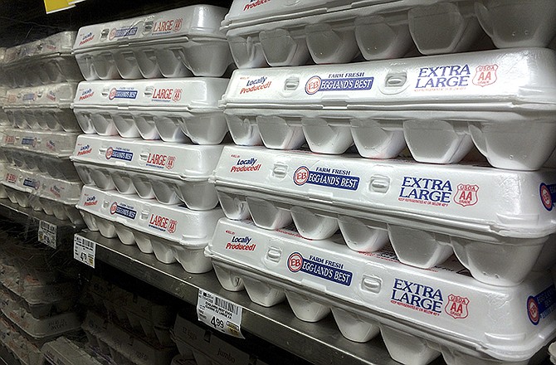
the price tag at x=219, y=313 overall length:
83 millimeters
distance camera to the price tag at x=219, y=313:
1019 millimeters
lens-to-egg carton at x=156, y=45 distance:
1144 millimeters
